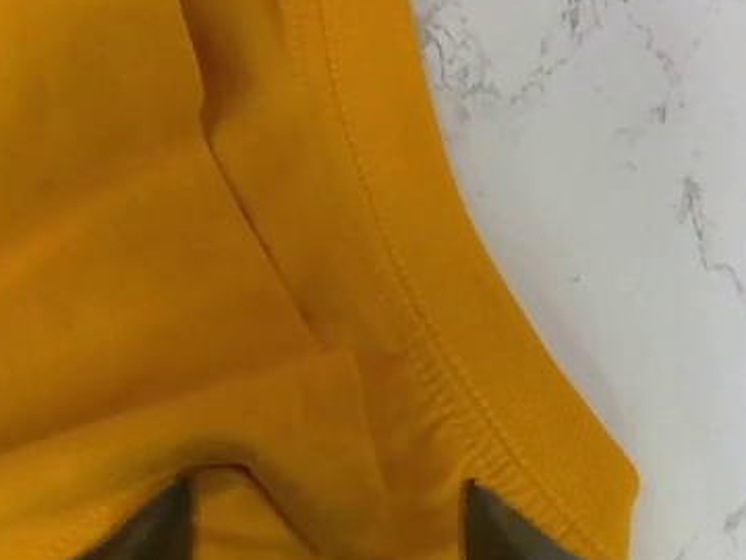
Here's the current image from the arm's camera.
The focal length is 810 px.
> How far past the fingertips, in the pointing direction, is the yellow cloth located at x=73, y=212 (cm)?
5.8 cm.
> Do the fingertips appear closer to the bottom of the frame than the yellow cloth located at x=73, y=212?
Yes.
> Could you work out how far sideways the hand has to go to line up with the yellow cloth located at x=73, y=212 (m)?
Left by 0.053 m.
